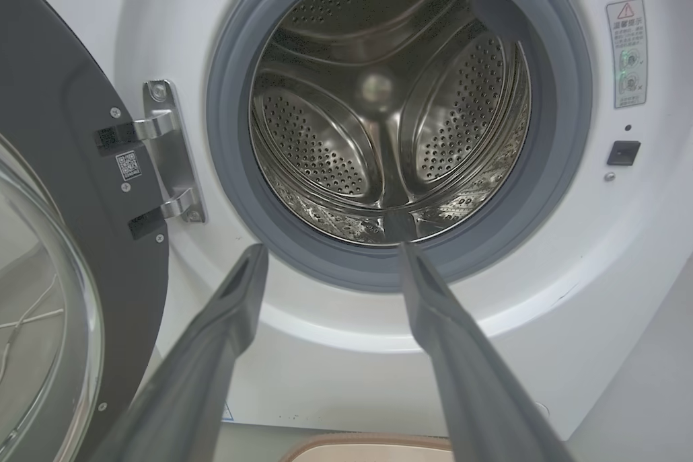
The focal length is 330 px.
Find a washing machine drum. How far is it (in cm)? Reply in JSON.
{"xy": [399, 146], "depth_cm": 66.8}
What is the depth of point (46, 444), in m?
0.210
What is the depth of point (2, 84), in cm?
18.2
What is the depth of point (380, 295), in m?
0.396
